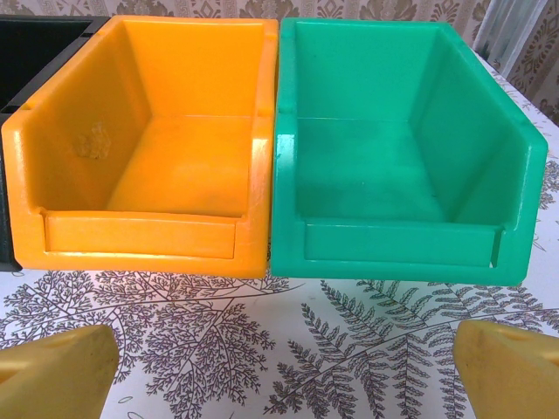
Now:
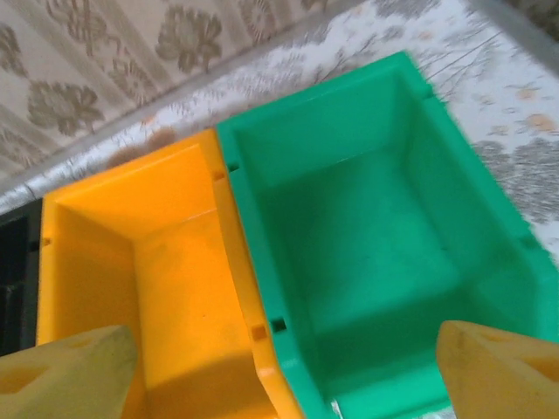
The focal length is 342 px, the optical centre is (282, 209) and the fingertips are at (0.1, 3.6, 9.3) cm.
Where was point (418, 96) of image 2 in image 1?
[453, 43]
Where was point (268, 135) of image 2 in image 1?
[318, 48]
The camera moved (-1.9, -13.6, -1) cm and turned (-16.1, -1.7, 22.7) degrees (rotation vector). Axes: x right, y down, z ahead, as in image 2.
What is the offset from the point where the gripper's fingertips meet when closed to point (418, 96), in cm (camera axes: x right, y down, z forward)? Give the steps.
In image 1: (453, 43)
Lens distortion: small
Corrected for the turn = (453, 43) rotated by (16.1, 1.7, -22.7) degrees = (389, -177)
Shift in y = -177 - 96 = -273 px
Pixels from centre = -177 - 209 = -386 px
Depth = (focal length · move down - pixels from centre · move ahead) / shift = (342 · (-13.6) - (-386) · (-1)) / (-273) = (-4651.2 - 386) / (-273) = -5037.2 / (-273) = 18.5 cm
Right of the camera ≈ 7.5 cm
Down from the camera ≈ -6.2 cm
Offset = (right, down, depth) - fingertips = (7.5, -6.2, 18.5) - (0.1, 3.6, 9.3) = (7.4, -9.8, 9.2) cm
Between the fingers? no
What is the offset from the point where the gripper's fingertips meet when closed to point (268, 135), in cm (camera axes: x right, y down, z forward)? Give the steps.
In image 1: (318, 48)
Lens distortion: small
Corrected for the turn = (318, 48) rotated by (16.1, 1.7, -22.7) degrees = (237, -93)
Shift in y = -93 - 135 = -228 px
Pixels from centre = -93 - 209 = -302 px
Depth = (focal length · move down - pixels from centre · move ahead) / shift = (342 · (-13.6) - (-302) · (-1)) / (-228) = (-4651.2 - 302) / (-228) = -4953.2 / (-228) = 21.7 cm
Right of the camera = (x - centre x) · depth / focal length = (268 - 282) · 21.7 / 342 = -0.9 cm
Down from the camera = (y - centre y) · depth / focal length = (135 - 209) · 21.7 / 342 = -4.7 cm
Offset = (right, down, depth) - fingertips = (-0.9, -4.7, 21.7) - (0.1, 3.6, 9.3) = (-1.0, -8.3, 12.4) cm
Between the fingers? no
